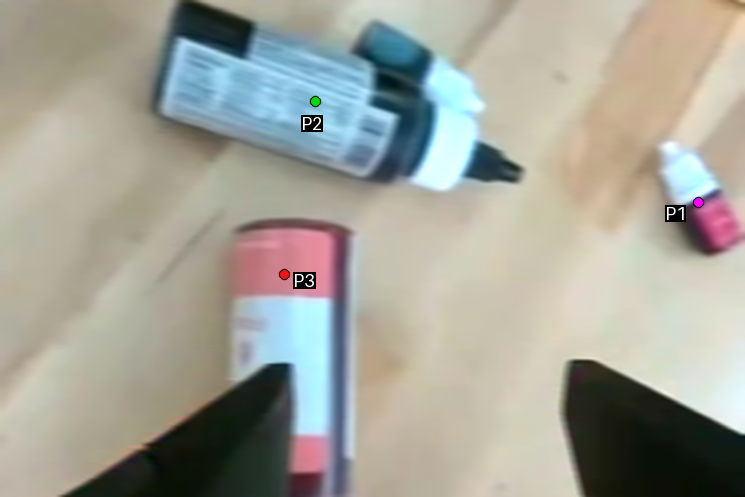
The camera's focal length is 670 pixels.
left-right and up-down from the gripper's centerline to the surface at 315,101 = 3.0 cm to the left and 3.8 cm up
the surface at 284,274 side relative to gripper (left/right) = left
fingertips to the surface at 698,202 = 20.1 cm
